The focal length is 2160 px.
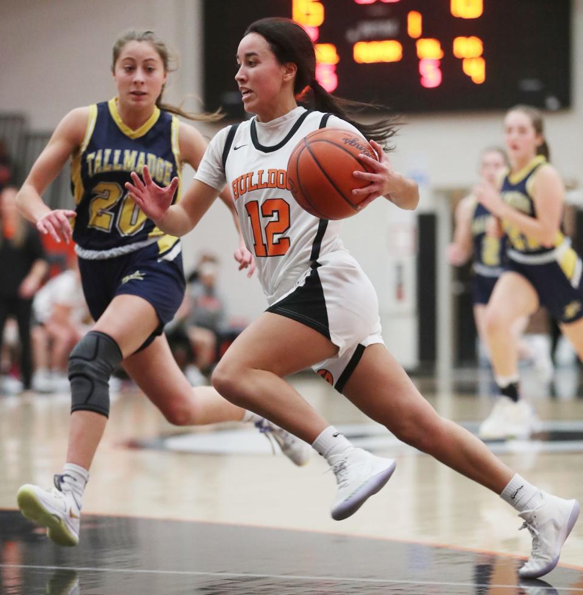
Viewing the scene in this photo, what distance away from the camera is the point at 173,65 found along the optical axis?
28.0ft

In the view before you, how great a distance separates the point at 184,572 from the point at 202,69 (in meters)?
20.0

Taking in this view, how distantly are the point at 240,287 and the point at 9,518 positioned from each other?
65.1 feet

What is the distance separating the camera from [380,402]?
612 cm

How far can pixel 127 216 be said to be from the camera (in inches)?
314

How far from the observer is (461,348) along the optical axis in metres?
32.6

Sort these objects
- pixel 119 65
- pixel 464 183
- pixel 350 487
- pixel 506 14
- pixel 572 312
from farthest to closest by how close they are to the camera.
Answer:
pixel 464 183, pixel 506 14, pixel 572 312, pixel 119 65, pixel 350 487

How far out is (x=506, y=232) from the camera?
43.1ft

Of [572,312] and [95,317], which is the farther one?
[572,312]

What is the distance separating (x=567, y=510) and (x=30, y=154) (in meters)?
23.2

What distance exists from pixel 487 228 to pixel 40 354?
8.36 m

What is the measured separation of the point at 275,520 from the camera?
8.47 m

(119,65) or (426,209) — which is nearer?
(119,65)

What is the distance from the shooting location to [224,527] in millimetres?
8059

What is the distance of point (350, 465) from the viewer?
5874 mm

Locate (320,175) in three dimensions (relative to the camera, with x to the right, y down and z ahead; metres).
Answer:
(0.08, -0.33, 5.82)

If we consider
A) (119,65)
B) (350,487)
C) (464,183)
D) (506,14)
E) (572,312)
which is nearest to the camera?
(350,487)

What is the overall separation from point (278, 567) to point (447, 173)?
21.0 m

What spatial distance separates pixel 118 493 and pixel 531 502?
381 cm

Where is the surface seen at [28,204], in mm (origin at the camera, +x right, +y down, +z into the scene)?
(-936, -330, 7693)

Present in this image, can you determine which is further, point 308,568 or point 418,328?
point 418,328

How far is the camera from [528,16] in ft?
76.8

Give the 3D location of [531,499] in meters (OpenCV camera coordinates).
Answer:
(0.70, 0.59, 6.34)
